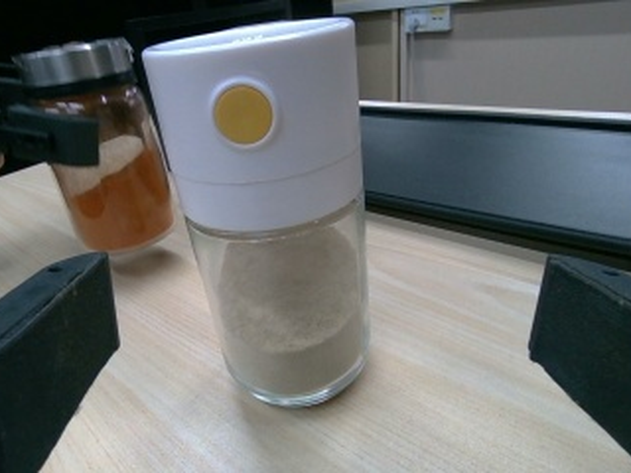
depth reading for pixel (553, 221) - 277 millimeters
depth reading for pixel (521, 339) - 193 millimeters
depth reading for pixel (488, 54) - 1513 millimeters
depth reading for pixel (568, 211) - 287 millimeters
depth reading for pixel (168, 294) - 248 millimeters
